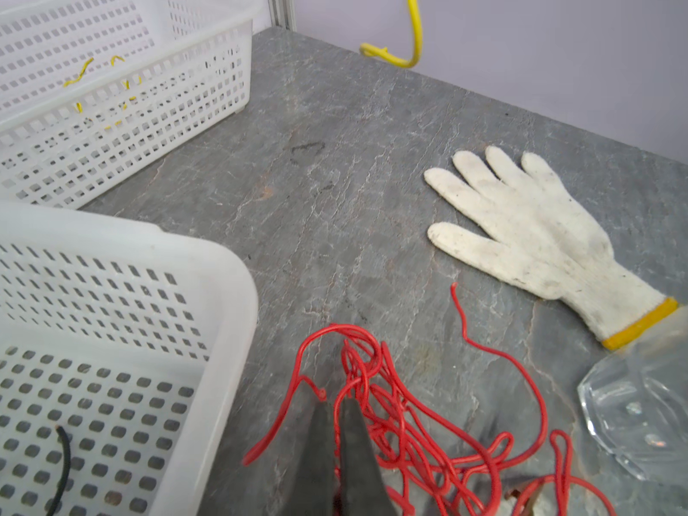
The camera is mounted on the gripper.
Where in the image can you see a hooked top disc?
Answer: not visible
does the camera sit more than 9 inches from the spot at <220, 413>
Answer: no
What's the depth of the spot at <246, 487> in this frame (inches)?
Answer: 7 inches
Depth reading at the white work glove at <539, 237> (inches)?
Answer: 10 inches
